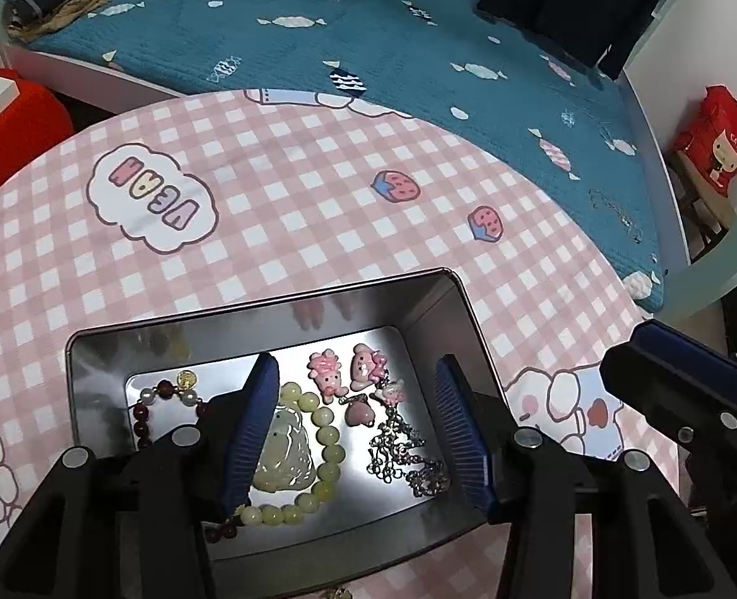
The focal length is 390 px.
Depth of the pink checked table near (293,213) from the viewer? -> 21.5 cm
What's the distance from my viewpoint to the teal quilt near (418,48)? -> 83.2 cm
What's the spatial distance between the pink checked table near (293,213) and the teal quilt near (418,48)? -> 86.8 cm
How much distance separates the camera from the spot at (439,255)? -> 23.1 cm
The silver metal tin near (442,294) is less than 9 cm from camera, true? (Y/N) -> N
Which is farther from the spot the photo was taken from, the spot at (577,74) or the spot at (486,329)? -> the spot at (577,74)
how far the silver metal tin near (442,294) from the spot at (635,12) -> 138.2 cm
